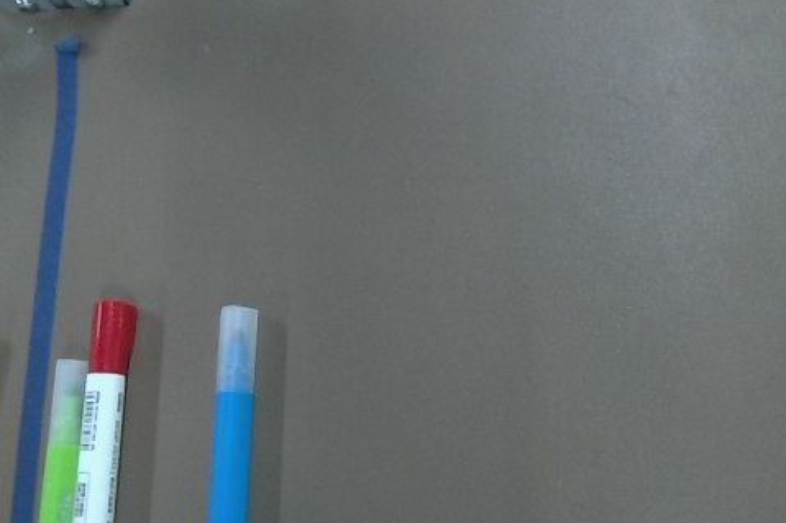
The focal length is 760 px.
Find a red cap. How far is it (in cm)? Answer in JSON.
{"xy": [112, 315], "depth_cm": 31.9}
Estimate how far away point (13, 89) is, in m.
0.36
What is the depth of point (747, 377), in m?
0.30
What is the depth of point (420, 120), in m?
0.33
